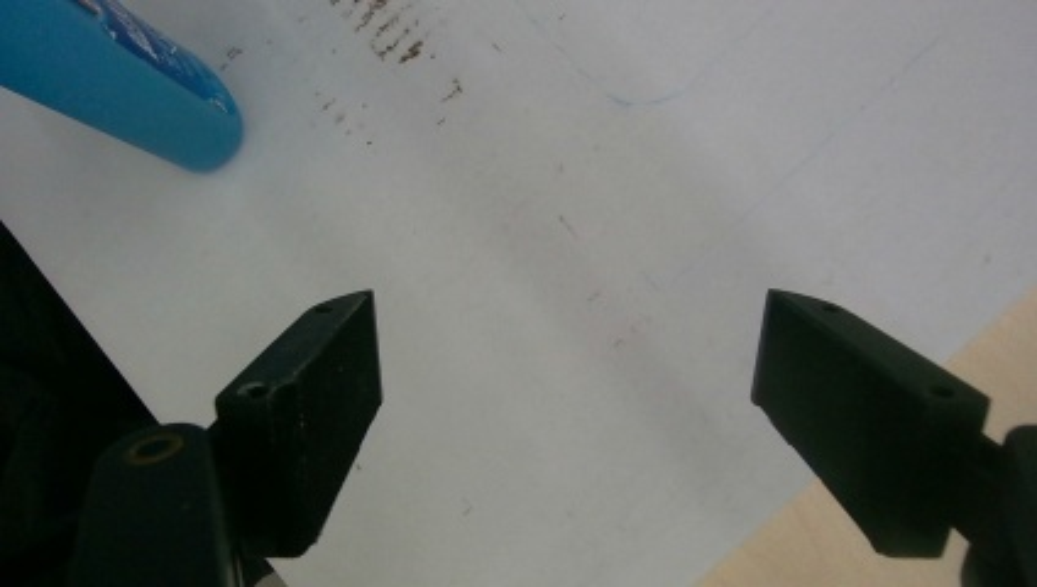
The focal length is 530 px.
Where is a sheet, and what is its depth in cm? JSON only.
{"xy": [588, 184], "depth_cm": 28.5}
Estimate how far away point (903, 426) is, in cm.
6.8
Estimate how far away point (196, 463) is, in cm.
6.1
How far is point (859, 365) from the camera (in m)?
0.07
